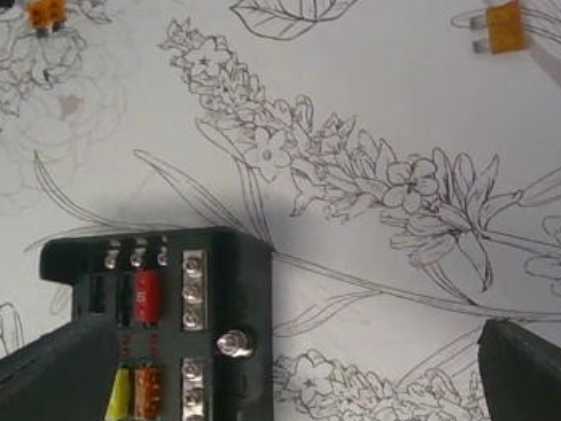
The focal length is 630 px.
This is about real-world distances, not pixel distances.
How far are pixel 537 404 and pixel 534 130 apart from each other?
0.478 ft

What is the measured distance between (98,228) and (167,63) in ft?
0.27

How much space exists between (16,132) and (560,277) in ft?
0.84

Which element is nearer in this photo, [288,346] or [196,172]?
[288,346]

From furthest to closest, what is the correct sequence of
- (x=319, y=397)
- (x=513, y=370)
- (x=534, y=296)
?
(x=319, y=397)
(x=534, y=296)
(x=513, y=370)

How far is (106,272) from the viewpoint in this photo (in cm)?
26.1

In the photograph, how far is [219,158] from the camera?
27.5cm

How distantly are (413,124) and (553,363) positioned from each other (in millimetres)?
153

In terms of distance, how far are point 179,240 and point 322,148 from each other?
2.69 inches

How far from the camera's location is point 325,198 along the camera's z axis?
10.02 inches

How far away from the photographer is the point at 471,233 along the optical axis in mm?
232

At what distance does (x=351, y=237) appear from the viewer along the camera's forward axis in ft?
0.81

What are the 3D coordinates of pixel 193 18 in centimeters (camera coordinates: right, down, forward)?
(-3.9, -8.6, 29.2)

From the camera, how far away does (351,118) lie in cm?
25.7

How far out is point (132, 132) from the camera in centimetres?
29.3

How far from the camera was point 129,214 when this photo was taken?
28.6 centimetres

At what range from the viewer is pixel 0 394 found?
9.4 centimetres

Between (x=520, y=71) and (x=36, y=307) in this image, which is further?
(x=36, y=307)

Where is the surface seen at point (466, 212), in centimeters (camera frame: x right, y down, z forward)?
(7.0, 0.1, 23.4)

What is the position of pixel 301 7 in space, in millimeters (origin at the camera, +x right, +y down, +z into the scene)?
(9, -86, 274)

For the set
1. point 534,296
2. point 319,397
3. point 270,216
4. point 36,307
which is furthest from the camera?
point 36,307

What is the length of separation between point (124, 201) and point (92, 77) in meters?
0.06

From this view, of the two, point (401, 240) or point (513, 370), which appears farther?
point (401, 240)
